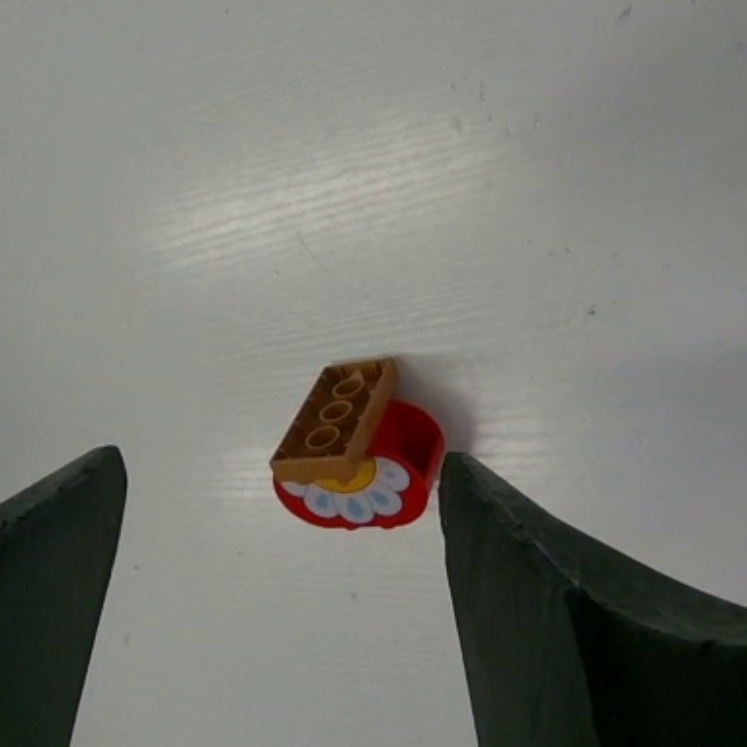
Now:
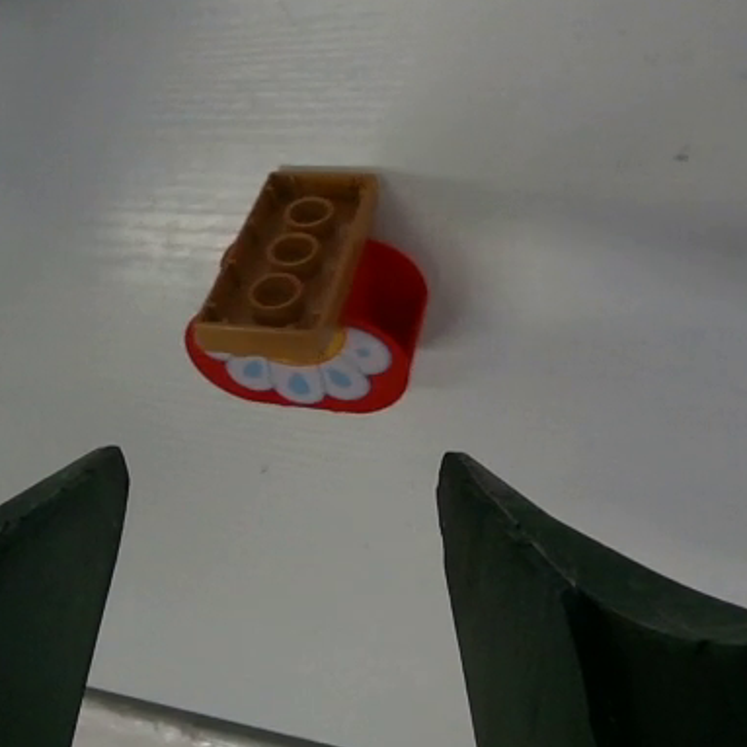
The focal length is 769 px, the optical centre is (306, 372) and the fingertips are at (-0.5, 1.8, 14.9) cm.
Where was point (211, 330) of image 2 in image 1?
[281, 464]
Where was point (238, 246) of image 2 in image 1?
[301, 414]
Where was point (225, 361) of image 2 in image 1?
[302, 497]
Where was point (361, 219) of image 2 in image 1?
[382, 385]
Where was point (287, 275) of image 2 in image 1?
[331, 427]
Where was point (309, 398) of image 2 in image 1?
[364, 518]
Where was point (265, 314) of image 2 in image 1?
[315, 451]
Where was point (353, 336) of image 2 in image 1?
[380, 462]
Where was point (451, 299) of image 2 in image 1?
[462, 439]
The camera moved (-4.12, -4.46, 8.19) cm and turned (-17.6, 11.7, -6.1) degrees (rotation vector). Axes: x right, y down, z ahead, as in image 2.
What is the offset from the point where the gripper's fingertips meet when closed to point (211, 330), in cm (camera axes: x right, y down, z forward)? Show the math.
In image 1: (281, 464)
Lens distortion: small
With the camera's turn undone = (281, 464) rotated by (17.6, -11.7, 6.1) degrees = (121, 212)
Parallax in y = 212 - 330 = -118 px
Pixels from centre = 212 - 372 = -160 px
Depth = (focal length * move down - pixels from centre * move ahead) / parallax = (769 * (-4.46) - (-160) * 8.19) / (-118) = (-3429.74 - (-1310.4)) / (-118) = -2119.34 / (-118) = 18.0 cm
Right of the camera = (x - centre x) * depth / focal length = (211 - 306) * 18.0 / 769 = -2.2 cm
Down from the camera = (y - centre y) * depth / focal length = (330 - 372) * 18.0 / 769 = -1.0 cm
Offset = (right, down, depth) - fingertips = (-2.2, -1.0, 18.0) - (-0.5, 1.8, 14.9) = (-1.7, -2.8, 3.1) cm
Would the fingertips close on that exact spot? no
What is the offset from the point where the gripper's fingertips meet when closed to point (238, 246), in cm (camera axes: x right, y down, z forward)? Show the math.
In image 1: (301, 414)
Lens distortion: small
With the camera's turn undone = (301, 414) rotated by (17.6, -11.7, 6.1) degrees = (146, 162)
Parallax in x = 146 - 238 = -92 px
Pixels from centre = 146 - 306 = -160 px
Depth = (focal length * move right - pixels from centre * move ahead) / parallax = (769 * (-4.12) - (-160) * 8.19) / (-92) = (-3168.28 - (-1310.4)) / (-92) = -1857.88 / (-92) = 20.2 cm
Right of the camera = (x - centre x) * depth / focal length = (238 - 306) * 20.2 / 769 = -1.8 cm
Down from the camera = (y - centre y) * depth / focal length = (246 - 372) * 20.2 / 769 = -3.3 cm
Offset = (right, down, depth) - fingertips = (-1.8, -3.3, 20.2) - (-0.5, 1.8, 14.9) = (-1.3, -5.1, 5.3) cm
Would the fingertips close on that exact spot? no
